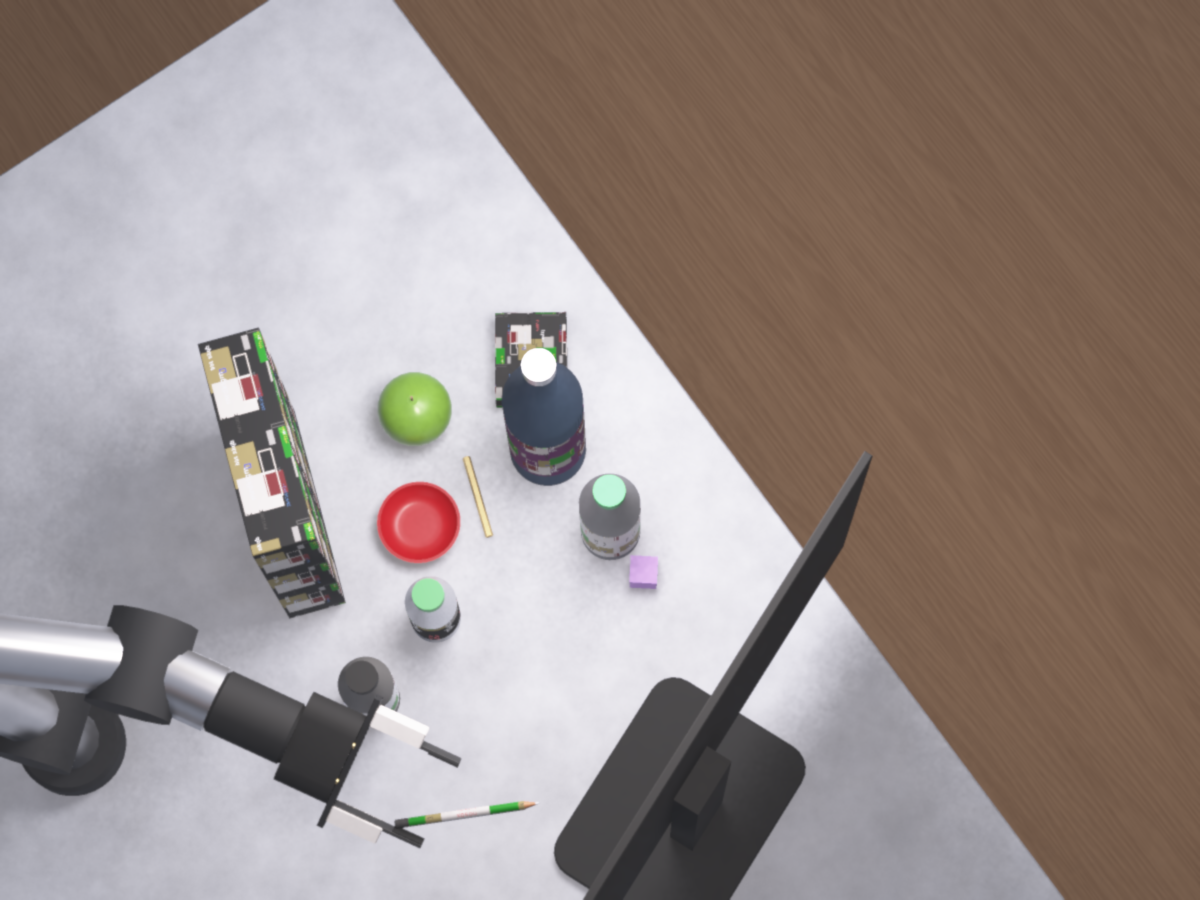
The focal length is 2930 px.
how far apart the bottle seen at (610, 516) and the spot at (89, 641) 0.53 metres
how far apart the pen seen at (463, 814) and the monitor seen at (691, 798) 0.20 metres
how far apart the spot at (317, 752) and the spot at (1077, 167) 1.71 metres
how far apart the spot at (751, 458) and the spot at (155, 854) 1.17 metres
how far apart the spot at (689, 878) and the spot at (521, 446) 0.44 metres
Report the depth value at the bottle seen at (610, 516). 2.74 metres
